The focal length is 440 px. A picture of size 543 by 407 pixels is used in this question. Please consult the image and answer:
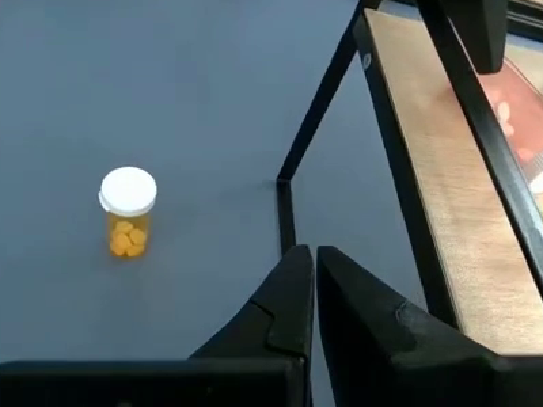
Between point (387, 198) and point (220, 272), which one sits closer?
point (220, 272)

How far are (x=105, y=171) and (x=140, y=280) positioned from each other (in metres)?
0.080

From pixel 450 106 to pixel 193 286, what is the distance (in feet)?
0.564

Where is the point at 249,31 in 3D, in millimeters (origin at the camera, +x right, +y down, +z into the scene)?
(-21, -163, 416)

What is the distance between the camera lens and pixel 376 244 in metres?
0.321

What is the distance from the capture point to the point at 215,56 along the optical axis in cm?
38.4

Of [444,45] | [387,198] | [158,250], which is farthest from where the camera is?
[387,198]

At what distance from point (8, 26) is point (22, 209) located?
0.550ft

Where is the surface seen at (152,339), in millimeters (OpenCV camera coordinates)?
(-64, 74, 242)

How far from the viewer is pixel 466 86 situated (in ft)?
0.436

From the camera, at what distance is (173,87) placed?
0.349 meters

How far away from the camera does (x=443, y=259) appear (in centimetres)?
13.8

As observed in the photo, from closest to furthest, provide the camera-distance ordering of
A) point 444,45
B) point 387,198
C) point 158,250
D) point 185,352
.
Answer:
point 444,45, point 185,352, point 158,250, point 387,198

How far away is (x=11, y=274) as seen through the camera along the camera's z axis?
23.9 cm

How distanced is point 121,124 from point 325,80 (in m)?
0.153

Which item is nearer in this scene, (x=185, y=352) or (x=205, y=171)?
(x=185, y=352)

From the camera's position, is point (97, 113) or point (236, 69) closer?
point (97, 113)

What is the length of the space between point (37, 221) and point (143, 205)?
0.277 ft

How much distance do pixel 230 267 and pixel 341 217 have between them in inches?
3.77

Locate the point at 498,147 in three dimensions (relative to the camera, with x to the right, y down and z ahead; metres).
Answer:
(0.062, -0.015, 0.119)

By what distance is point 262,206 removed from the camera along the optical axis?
311 mm

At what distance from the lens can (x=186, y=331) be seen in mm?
249

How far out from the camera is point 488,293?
5.35 inches
